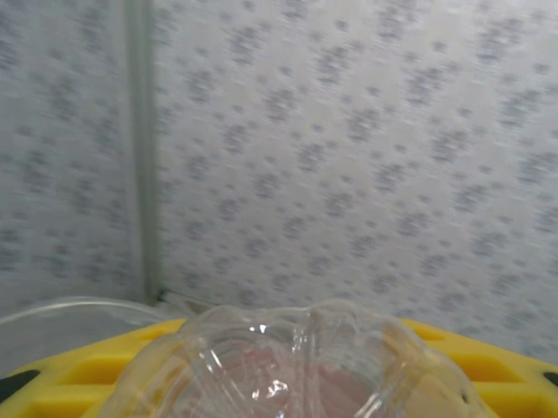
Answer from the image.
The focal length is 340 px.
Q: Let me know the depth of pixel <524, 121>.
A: 41.5 cm
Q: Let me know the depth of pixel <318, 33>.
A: 41.4 cm
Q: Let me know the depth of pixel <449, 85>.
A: 41.3 cm
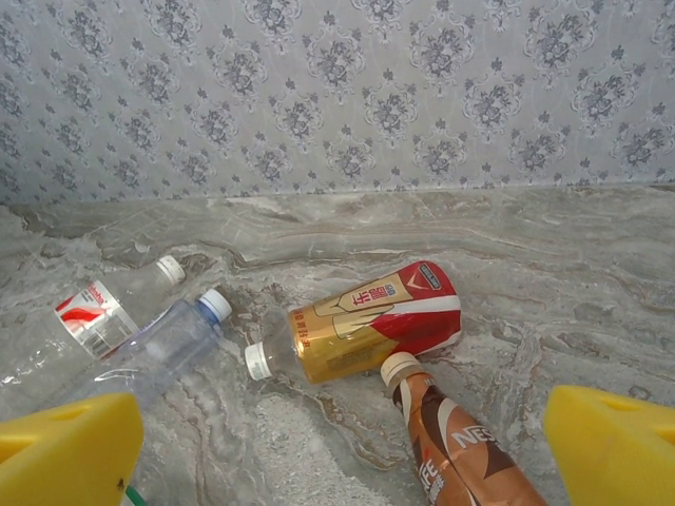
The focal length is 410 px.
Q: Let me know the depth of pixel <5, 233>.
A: 62.5 cm
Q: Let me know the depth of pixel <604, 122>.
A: 46.4 cm
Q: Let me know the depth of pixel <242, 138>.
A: 55.0 cm
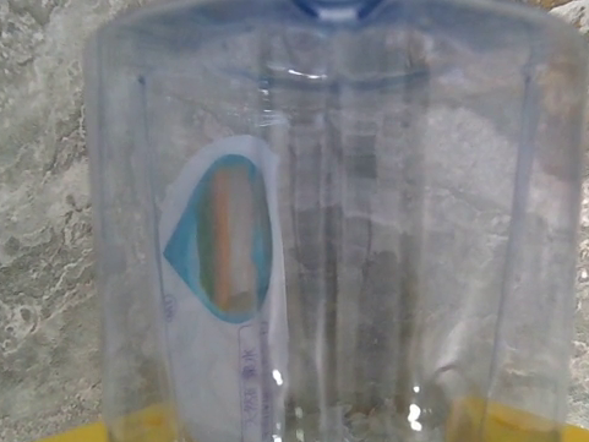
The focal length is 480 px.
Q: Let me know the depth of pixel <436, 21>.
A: 9.1 cm
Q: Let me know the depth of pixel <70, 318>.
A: 9.6 cm
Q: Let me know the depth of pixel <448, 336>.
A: 9.4 cm
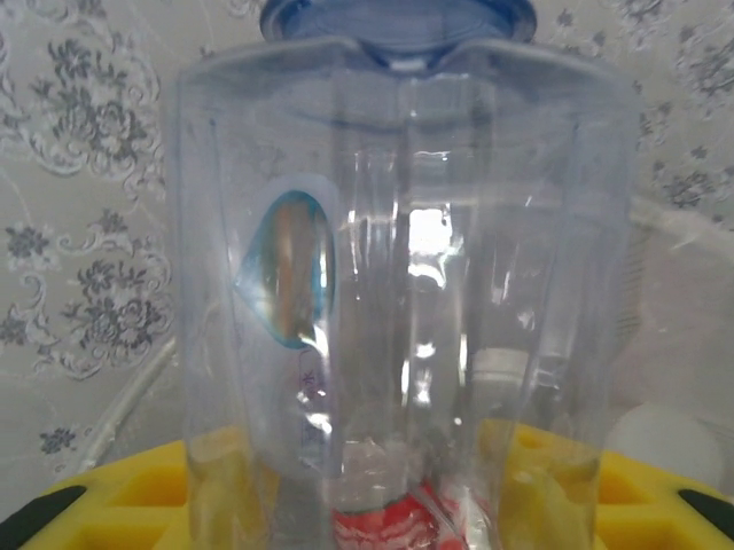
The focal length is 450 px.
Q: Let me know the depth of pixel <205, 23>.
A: 21.3 cm
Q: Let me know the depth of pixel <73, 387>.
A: 19.5 cm
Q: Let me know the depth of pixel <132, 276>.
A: 20.8 cm
